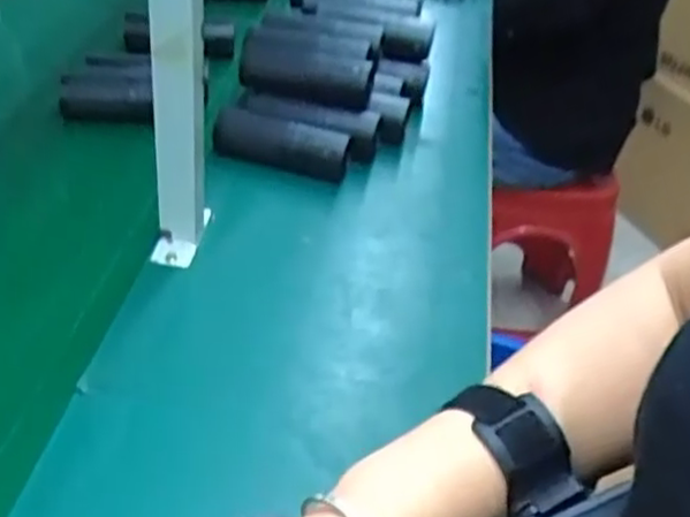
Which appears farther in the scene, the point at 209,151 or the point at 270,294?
the point at 209,151

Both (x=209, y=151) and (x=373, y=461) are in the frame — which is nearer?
(x=373, y=461)

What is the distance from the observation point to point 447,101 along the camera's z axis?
3.907 ft

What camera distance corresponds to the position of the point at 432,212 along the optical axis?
0.943 metres

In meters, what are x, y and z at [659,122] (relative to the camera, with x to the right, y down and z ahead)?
(0.810, -0.351, 2.101)

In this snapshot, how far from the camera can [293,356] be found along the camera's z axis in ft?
2.380

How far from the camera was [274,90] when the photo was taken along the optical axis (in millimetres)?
989

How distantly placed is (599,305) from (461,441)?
0.109 meters

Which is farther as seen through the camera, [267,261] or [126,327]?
[267,261]

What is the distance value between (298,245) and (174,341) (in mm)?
186

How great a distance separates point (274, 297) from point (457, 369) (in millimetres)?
198

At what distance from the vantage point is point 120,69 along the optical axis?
3.582 feet

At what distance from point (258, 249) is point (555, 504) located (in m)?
0.539

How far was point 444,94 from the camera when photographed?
118.5 centimetres

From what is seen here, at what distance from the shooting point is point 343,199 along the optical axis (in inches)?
36.47

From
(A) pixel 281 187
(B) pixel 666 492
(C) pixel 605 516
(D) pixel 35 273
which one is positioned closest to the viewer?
(B) pixel 666 492

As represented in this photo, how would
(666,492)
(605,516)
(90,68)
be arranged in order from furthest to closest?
(90,68) > (605,516) > (666,492)

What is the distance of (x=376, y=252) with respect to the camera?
0.858 meters

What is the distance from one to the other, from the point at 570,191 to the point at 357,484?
125.7cm

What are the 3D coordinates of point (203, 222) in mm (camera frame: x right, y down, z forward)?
(-151, -38, 842)

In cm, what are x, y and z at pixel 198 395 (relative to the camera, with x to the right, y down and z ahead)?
(-12.6, 11.8, 68.0)

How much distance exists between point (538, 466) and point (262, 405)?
344 mm

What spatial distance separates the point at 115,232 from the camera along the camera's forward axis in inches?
47.44
